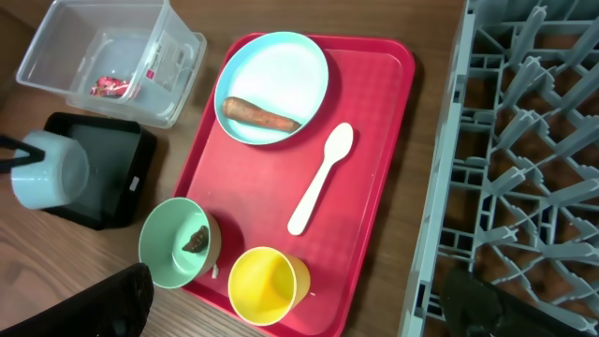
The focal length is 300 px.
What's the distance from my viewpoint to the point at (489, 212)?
~12.4 in
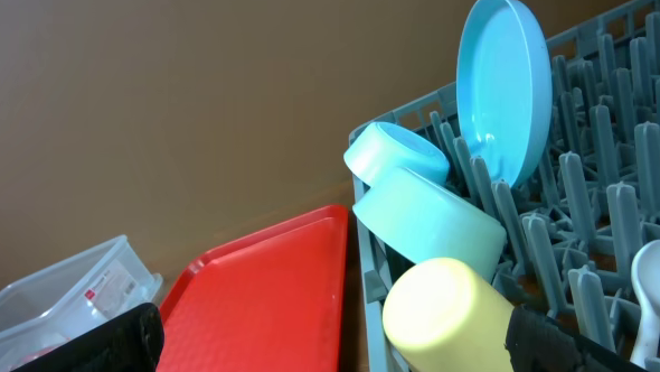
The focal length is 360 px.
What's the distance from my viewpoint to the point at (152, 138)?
~25.1 in
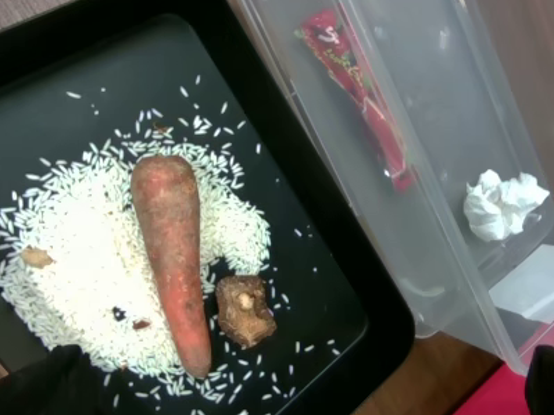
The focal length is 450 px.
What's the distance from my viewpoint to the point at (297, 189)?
~11.7 in
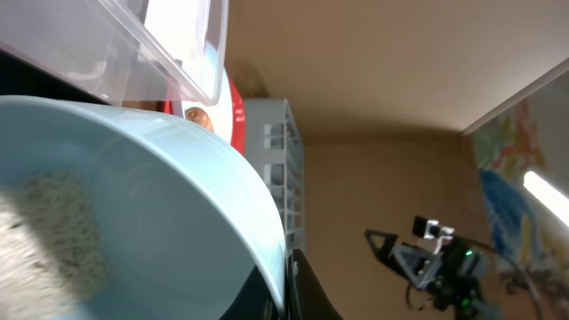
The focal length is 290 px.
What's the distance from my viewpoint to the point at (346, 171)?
~45.5 in
